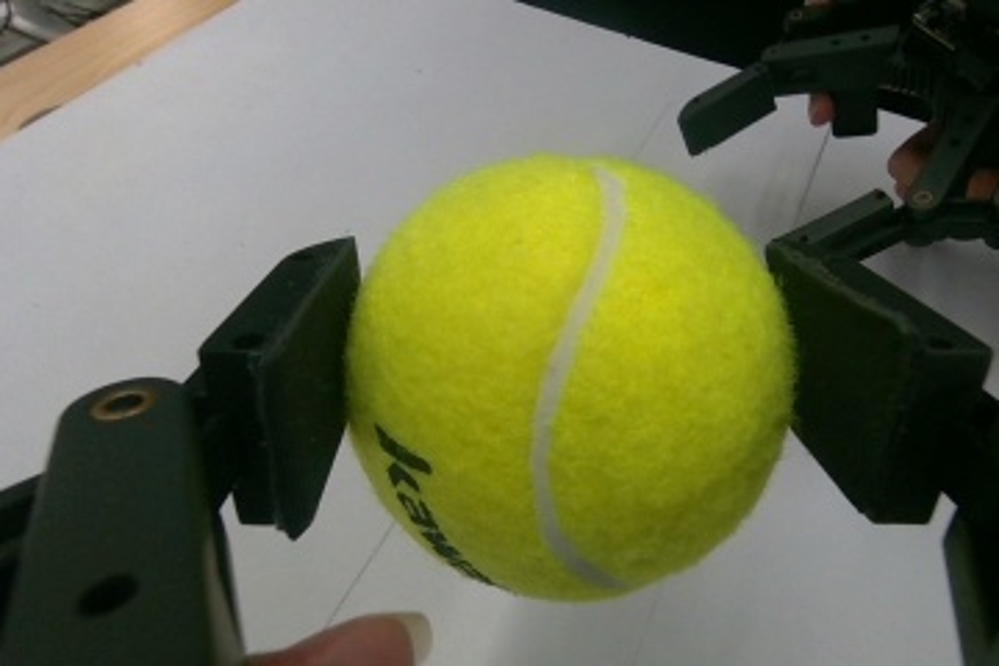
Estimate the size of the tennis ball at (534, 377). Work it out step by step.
Actual size ≈ 6.4 cm
Edges: (348, 377), (792, 377)
Size in pixels = 792 - 348 = 444 px
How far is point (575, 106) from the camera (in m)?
0.371
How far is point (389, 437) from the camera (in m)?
0.083
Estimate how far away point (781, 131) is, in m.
0.371
